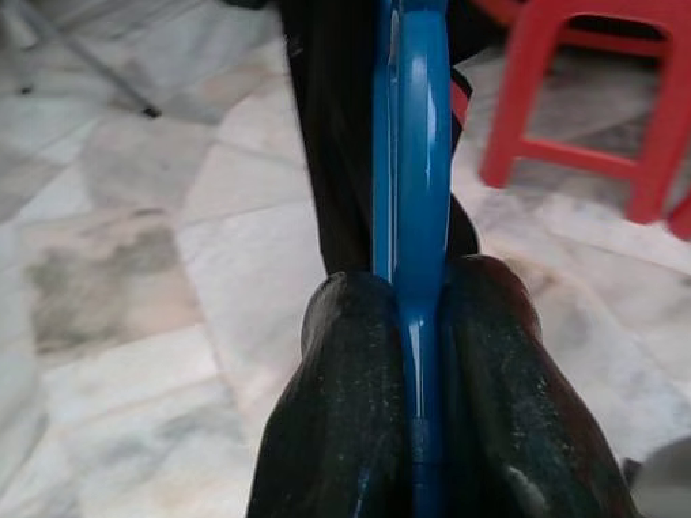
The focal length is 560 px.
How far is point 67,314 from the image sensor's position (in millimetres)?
1085

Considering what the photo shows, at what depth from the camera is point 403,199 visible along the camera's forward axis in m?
0.084

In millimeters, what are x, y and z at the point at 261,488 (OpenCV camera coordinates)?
(-9, 24, 58)

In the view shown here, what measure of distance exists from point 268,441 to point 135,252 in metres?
1.148

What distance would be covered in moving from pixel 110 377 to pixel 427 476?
3.414 feet

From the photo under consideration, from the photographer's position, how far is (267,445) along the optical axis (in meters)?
0.062

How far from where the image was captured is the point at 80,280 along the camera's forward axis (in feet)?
3.675

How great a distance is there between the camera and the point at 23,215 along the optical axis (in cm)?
123.9

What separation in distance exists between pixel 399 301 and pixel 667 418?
91.5cm

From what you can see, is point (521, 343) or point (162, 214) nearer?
point (521, 343)

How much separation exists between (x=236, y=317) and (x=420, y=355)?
0.968m

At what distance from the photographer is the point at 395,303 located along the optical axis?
3.21 inches

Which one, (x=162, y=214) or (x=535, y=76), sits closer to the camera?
(x=535, y=76)

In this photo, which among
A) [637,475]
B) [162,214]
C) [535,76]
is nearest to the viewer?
[637,475]

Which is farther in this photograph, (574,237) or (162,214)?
(162,214)

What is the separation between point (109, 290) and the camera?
109.6 cm

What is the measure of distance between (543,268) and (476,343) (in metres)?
0.975

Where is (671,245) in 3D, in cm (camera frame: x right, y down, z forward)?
(58.4, -2.4, 96.1)

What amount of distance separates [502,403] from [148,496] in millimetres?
961

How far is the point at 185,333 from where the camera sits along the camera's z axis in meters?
1.020

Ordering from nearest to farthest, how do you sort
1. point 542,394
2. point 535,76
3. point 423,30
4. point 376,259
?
point 542,394
point 423,30
point 376,259
point 535,76

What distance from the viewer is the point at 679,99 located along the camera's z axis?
769 mm

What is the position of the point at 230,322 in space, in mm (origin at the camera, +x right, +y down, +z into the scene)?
(-207, 116, 1015)
